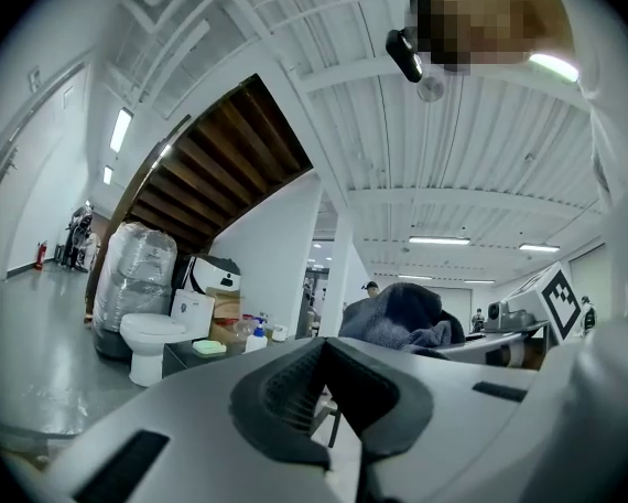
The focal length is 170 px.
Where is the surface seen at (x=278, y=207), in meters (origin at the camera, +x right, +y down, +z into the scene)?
(-0.475, -0.577, 2.154)

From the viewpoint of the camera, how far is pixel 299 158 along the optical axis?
1.94m

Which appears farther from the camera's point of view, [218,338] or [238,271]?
[238,271]

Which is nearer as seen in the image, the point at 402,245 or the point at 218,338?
the point at 218,338

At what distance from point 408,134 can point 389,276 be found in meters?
4.22

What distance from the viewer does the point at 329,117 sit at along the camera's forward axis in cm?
146.2

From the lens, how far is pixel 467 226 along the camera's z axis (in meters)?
2.45

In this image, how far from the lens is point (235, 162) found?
1622mm

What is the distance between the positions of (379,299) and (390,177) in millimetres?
2367

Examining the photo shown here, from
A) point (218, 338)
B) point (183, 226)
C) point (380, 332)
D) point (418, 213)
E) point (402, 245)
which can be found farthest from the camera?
point (402, 245)

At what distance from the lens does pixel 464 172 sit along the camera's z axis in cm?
155.3

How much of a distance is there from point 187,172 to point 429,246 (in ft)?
14.96

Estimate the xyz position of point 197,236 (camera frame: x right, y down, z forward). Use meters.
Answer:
(-1.826, -0.245, 2.340)

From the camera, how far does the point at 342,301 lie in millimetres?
2303

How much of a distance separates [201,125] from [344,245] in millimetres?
2310

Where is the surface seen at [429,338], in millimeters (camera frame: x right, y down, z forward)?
(105, 79, 121)

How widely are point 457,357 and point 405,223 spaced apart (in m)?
3.41

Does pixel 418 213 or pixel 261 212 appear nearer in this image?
pixel 261 212

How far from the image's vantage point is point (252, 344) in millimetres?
415

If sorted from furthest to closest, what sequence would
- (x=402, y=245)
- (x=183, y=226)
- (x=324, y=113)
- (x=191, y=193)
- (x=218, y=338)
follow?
(x=402, y=245), (x=183, y=226), (x=191, y=193), (x=324, y=113), (x=218, y=338)

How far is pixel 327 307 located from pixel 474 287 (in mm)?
5201

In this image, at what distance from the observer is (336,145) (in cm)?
177.6

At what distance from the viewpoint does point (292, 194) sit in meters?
2.15
